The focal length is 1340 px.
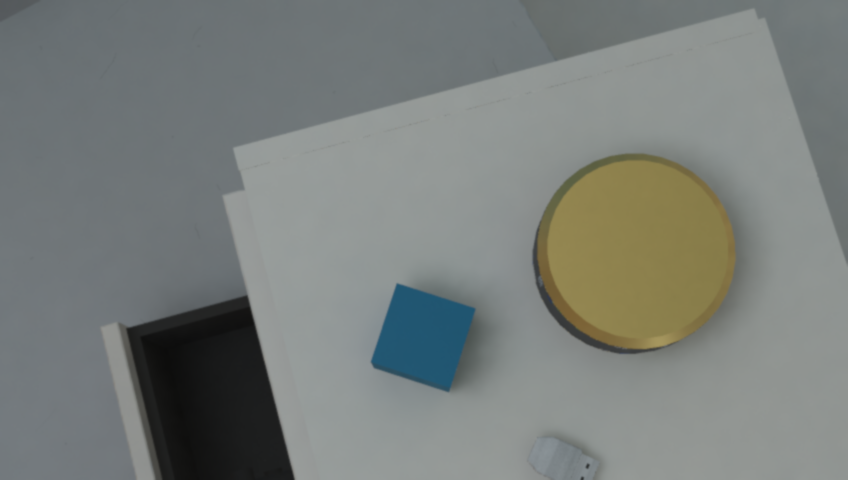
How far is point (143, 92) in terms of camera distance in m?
1.052

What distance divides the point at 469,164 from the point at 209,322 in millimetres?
373

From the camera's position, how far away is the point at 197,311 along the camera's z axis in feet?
2.991

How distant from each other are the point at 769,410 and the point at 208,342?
1.696 feet

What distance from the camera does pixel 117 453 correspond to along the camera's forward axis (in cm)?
100.5

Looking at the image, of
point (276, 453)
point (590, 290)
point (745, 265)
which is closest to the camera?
point (590, 290)

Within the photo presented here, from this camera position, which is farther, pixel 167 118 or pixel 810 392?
pixel 167 118

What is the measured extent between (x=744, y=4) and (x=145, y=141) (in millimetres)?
930

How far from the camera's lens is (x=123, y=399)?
87.9 centimetres

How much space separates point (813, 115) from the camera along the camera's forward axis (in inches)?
65.95

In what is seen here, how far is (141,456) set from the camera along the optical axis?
87.3cm

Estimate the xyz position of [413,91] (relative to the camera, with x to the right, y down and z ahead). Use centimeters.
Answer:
(-0.8, -11.6, 105.2)

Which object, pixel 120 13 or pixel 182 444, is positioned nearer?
pixel 182 444

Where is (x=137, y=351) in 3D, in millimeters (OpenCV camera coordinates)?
(-194, 75, 907)

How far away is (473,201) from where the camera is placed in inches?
24.04

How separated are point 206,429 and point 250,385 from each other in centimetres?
4.5

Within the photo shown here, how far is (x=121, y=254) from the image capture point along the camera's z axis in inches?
40.58
